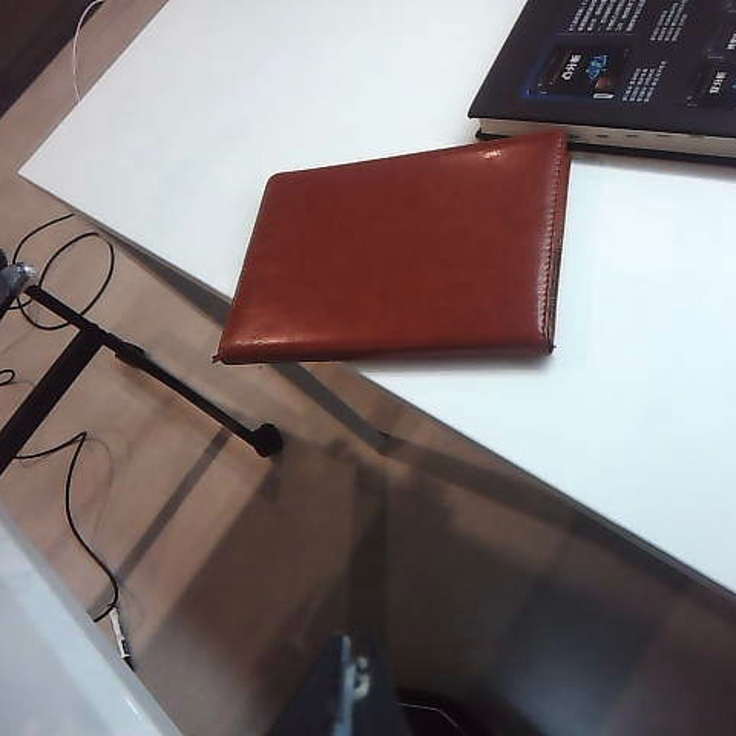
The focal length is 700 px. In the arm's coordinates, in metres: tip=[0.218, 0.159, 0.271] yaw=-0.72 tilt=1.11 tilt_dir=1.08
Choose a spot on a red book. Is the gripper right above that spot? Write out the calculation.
Red book: at (405, 253)
Going straight down, the gripper lands at: (633, 724)
Offset right in the picture ≈ -0.099 m
Offset up in the picture ≈ 0.256 m
Picture right, in the arm's axes = (cos(yaw), sin(yaw)) = (cos(-0.72), sin(-0.72)) = (0.752, -0.659)
Picture up, in the arm's axes = (-sin(yaw), cos(yaw)) = (0.659, 0.752)
Move = offset right × picture right + offset up × picture up = -0.099 × (0.752, -0.659) + 0.256 × (0.659, 0.752) = (0.094, 0.258) m
New position = tip + move = (0.218, 0.159) + (0.094, 0.258) = (0.312, 0.417) m
Length of the move = √(0.094² + 0.258²) = 0.275 m
Lined up (within 0.02 m)? 0.275 ≥ 0.02, so no
